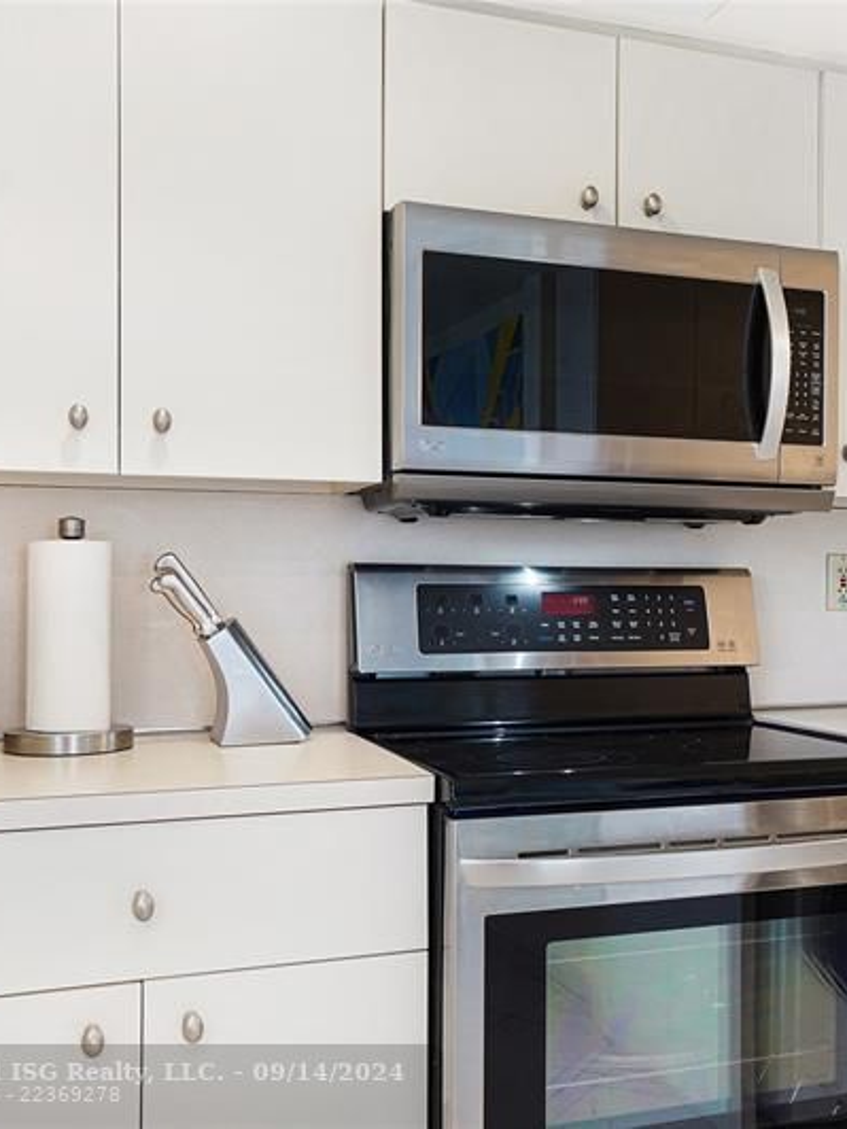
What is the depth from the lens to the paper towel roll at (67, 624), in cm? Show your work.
Opposite edges: (68, 538), (67, 733)
True size across the line of sight ≈ 27.7 cm
Apparent size = √((68 − 67)² + (733 − 538)²) = 195 px
Focal length ≈ 1330 px
Depth = focal length × true size / apparent size = 1330 × 27.7 / 195 = 188.9 cm
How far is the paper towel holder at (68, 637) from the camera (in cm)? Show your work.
Opposite edges: (68, 516), (68, 757)
True size across the line of sight ≈ 33.7 cm
Apparent size = 757 − 516 = 241 px
Depth = focal length × true size / apparent size = 1330 × 33.7 / 241 = 186.0 cm
